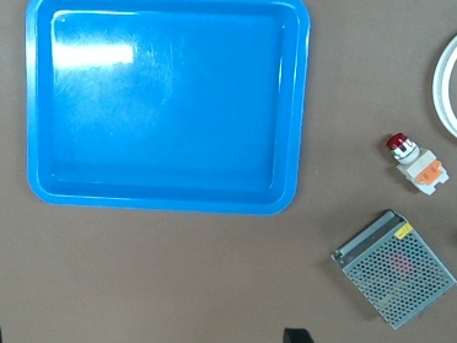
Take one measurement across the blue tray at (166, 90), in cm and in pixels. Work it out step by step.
Physical span ≈ 33.3 cm
Edge pixels: (27, 94), (302, 103)
Span in pixels = sqrt((302 - 27)^2 + (103 - 94)^2) = 275 px
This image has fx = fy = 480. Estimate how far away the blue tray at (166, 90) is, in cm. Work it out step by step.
Depth = focal length * physical span / span in pixels = 480 * 33.3 / 275 = 58.1 cm
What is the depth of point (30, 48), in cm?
57.2
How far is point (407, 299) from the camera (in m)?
0.60
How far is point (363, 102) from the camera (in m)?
0.59
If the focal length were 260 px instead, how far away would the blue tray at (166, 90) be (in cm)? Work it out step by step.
Depth = focal length * physical span / span in pixels = 260 * 33.3 / 275 = 31.5 cm
